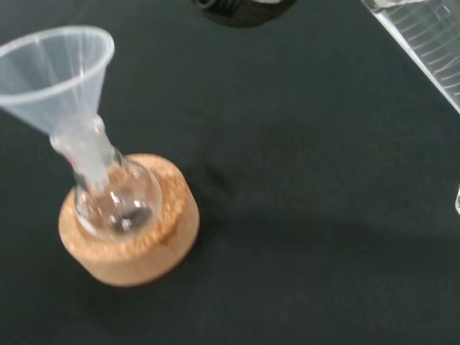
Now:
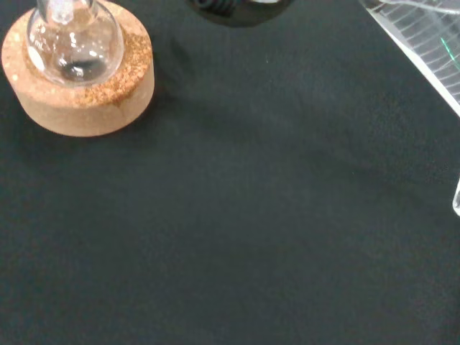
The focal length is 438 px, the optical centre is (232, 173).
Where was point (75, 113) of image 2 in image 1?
[129, 264]
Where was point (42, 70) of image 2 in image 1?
[94, 233]
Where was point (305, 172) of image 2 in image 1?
[370, 257]
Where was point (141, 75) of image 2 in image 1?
[180, 210]
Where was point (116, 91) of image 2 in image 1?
[160, 232]
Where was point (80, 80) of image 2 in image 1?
[129, 231]
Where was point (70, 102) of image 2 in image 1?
[121, 255]
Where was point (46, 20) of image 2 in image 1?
[87, 190]
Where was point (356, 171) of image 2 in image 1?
[426, 242]
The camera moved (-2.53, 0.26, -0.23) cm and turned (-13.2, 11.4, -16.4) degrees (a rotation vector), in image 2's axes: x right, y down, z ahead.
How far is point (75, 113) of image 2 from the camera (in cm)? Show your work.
In image 1: (129, 264)
Lens distortion: small
Without the rotation = (129, 264) rotated by (13.2, -11.4, 16.4) degrees = (25, 118)
Shift in x = 25 - 75 = -50 px
Pixels from centre = 25 - 232 = -207 px
Depth = (focal length × move right - pixels from centre × move ahead) / shift = (438 × (-2.53) - (-207) × (-0.23)) / (-50) = (-1108.14 - 47.61) / (-50) = -1155.75 / (-50) = 23.1 cm
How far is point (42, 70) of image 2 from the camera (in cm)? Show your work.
In image 1: (94, 233)
Lens distortion: small
Without the rotation = (94, 233) rotated by (13.2, -11.4, 16.4) degrees = (-8, 75)
Shift in x = -8 - 42 = -50 px
Pixels from centre = -8 - 232 = -240 px
Depth = (focal length × move right - pixels from centre × move ahead) / shift = (438 × (-2.53) - (-240) × (-0.23)) / (-50) = (-1108.14 - 55.2) / (-50) = -1163.34 / (-50) = 23.3 cm
